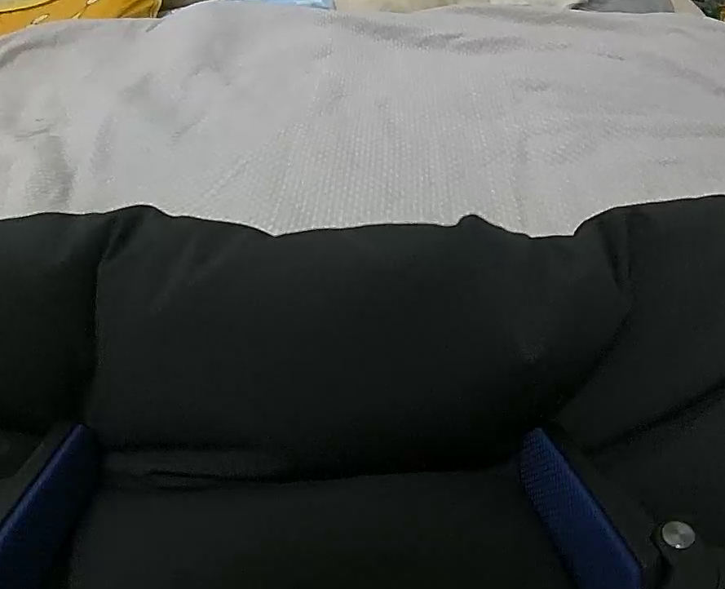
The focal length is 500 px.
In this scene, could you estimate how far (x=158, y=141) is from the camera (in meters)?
0.398

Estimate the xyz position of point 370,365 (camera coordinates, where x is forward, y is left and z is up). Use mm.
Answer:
(101, -2, -14)

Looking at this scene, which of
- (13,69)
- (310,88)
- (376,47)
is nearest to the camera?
(310,88)

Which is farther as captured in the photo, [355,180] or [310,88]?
[310,88]

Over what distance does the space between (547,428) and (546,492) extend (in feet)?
0.049

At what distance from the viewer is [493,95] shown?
0.420 metres

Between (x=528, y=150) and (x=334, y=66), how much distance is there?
23.1cm

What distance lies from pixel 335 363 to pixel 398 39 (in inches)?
19.96

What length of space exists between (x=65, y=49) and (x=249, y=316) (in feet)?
2.519

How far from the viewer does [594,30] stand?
0.505 meters

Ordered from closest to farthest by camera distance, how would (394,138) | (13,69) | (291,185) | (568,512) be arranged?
(568,512) → (291,185) → (394,138) → (13,69)

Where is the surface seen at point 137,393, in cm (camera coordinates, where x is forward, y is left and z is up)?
(10.0, 4.9, -2.2)

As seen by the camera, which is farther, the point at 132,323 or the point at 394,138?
the point at 394,138

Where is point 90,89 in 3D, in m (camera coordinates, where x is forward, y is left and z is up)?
(0.501, 0.322, 0.248)

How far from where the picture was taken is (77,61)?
1.892 ft

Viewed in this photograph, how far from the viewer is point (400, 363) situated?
0.101 metres

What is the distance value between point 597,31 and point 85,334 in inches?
24.74

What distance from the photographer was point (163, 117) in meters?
0.425

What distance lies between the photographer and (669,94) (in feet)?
1.341

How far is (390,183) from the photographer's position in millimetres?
341

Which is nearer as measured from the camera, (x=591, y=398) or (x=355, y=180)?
(x=591, y=398)

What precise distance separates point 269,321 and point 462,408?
0.044 metres

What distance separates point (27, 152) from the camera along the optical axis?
0.407 metres
